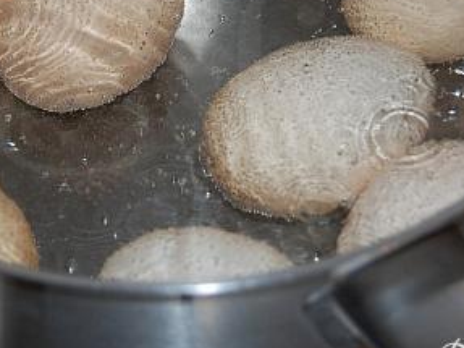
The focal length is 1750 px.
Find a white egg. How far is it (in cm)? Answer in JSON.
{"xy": [314, 123], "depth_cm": 40.5}
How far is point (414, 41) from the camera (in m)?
0.43
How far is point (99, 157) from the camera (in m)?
0.43
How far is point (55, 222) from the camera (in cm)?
41.2
